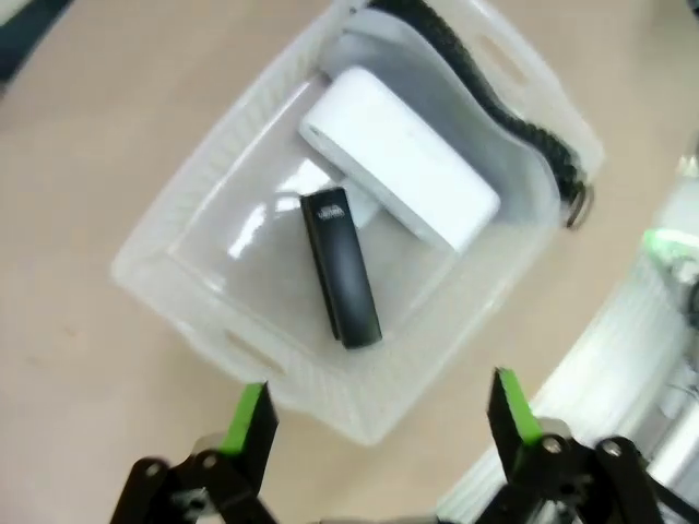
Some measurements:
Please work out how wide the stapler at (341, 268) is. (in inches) 1.3 inches
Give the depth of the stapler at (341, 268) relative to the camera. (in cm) 26.4 centimetres
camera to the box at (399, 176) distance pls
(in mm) 231 millimetres
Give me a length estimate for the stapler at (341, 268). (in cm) 10.8 centimetres
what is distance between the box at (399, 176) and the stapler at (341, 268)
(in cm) 7.3 centimetres
